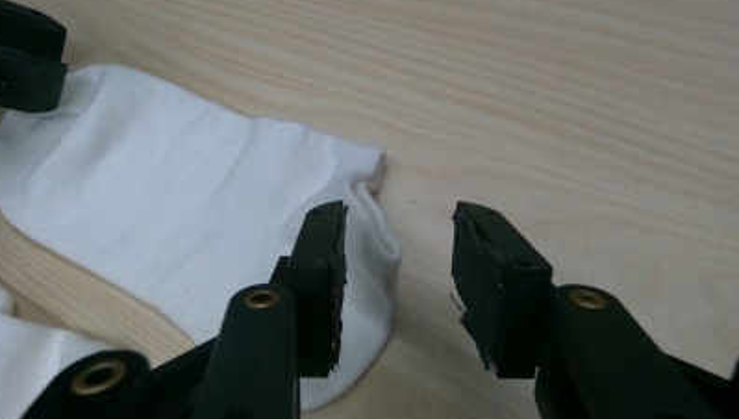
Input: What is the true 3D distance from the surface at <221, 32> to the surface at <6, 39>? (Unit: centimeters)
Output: The distance is about 8.8 centimeters.
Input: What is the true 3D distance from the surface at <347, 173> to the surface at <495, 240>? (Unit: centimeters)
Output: The distance is about 7.4 centimeters.
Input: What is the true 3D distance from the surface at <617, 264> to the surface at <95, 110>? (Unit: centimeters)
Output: The distance is about 21.1 centimeters.
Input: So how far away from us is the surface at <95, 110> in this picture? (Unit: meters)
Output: The depth is 0.172 meters.
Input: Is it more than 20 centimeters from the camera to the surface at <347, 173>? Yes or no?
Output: No.
